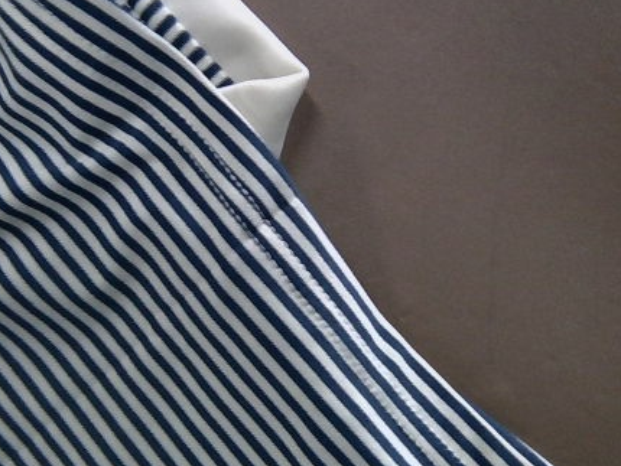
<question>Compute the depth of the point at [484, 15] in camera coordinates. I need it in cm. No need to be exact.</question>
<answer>About 22 centimeters</answer>
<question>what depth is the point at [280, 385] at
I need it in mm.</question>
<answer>About 193 millimeters</answer>
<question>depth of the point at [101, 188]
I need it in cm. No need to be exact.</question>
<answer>About 20 centimeters</answer>
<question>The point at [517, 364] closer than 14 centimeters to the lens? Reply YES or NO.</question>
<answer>NO</answer>
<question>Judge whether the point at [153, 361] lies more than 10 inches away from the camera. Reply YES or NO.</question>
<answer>NO</answer>
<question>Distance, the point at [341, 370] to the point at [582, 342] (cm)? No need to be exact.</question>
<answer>About 7 centimeters</answer>
